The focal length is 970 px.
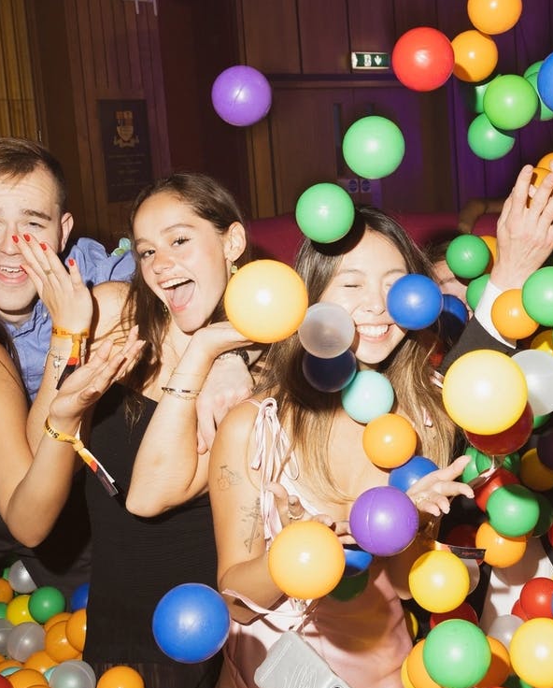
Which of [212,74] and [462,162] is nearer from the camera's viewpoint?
[212,74]

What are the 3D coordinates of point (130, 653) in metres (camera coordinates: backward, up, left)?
(-2.18, -0.69, 0.32)

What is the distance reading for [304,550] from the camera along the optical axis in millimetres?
1302

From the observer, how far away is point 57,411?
1.79 metres

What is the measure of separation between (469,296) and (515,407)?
0.87m

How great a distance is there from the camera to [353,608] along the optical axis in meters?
1.73

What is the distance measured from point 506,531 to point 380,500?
0.42 meters

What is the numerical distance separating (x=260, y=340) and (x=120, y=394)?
0.79 m

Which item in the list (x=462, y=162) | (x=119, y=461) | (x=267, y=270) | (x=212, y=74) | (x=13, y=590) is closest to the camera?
(x=267, y=270)

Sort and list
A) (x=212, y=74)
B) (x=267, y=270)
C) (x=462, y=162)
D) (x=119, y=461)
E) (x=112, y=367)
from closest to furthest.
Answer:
(x=267, y=270), (x=112, y=367), (x=119, y=461), (x=212, y=74), (x=462, y=162)

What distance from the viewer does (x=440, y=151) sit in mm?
6848

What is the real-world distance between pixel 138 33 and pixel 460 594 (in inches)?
185

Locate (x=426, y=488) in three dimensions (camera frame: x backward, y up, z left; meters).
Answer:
(-1.45, -0.21, -0.22)

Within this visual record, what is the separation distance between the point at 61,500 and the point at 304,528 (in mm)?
772

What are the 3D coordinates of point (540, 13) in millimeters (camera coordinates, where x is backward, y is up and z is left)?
(-7004, 2411, -1927)

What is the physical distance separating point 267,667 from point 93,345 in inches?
32.6

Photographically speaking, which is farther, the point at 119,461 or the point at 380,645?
the point at 119,461

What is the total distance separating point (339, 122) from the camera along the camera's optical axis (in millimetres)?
6410

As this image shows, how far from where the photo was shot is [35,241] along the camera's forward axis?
2054 millimetres

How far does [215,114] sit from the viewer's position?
5622 mm

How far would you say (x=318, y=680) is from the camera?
4.52ft

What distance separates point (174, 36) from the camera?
222 inches

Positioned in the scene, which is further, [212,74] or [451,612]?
[212,74]
